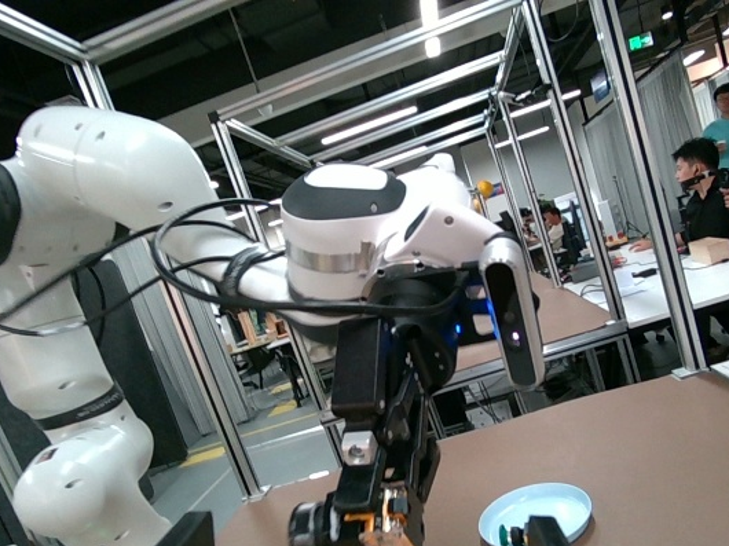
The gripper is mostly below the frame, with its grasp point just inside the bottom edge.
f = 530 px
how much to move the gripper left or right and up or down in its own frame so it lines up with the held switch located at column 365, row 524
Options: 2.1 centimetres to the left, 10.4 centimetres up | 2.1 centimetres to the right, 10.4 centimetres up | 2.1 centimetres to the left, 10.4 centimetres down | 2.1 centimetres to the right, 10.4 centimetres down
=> 2.1 centimetres to the left, 10.4 centimetres down
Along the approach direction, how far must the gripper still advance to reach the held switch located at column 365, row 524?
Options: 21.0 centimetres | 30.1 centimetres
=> 21.0 centimetres
